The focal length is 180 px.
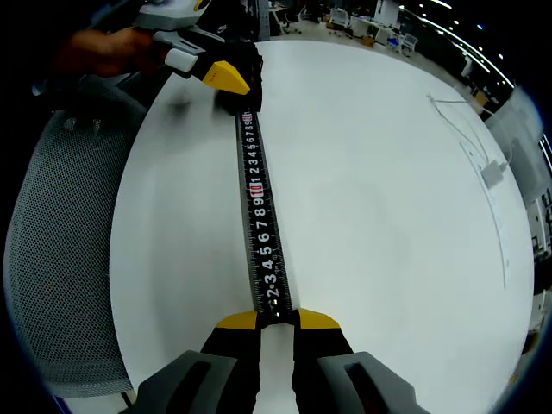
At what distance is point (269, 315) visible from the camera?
4.02 inches

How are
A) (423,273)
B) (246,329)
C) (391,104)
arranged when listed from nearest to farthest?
(246,329)
(423,273)
(391,104)

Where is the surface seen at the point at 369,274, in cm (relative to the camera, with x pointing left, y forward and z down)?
(-7.1, 12.5, 4.3)

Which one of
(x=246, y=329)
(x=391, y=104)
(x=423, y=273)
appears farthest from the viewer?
(x=391, y=104)

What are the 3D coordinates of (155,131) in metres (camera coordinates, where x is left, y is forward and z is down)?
(0.166, 0.185, -0.119)

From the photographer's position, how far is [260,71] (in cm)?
16.2

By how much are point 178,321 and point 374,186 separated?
20.6 cm

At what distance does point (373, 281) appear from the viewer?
123 millimetres

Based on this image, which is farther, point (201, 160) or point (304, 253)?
point (201, 160)

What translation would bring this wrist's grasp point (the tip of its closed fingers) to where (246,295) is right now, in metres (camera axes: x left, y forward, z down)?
(0.028, -0.002, -0.006)

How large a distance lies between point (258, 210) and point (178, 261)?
0.081 metres

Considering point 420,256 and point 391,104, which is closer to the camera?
point 420,256

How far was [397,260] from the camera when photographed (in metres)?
0.127

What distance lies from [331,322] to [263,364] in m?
0.072

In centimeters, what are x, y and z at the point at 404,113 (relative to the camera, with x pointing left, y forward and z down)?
(-18.3, 18.4, -15.4)

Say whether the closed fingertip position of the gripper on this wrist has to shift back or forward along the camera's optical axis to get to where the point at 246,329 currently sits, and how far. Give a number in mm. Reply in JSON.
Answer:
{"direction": "back", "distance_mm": 48}

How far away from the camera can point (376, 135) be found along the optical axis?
0.548 feet

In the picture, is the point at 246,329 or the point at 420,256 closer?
the point at 246,329

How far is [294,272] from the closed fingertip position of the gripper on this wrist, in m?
0.024

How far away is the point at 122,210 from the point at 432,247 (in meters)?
0.325

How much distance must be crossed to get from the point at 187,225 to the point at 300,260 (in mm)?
97

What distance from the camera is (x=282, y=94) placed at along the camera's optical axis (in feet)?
0.627

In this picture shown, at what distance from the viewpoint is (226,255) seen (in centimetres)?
13.3

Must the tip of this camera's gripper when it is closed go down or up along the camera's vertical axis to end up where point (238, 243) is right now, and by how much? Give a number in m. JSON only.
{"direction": "up", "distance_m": 0.043}

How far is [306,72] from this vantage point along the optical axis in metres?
0.210

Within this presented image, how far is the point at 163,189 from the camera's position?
0.154 metres

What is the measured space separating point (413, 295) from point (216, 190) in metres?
0.197
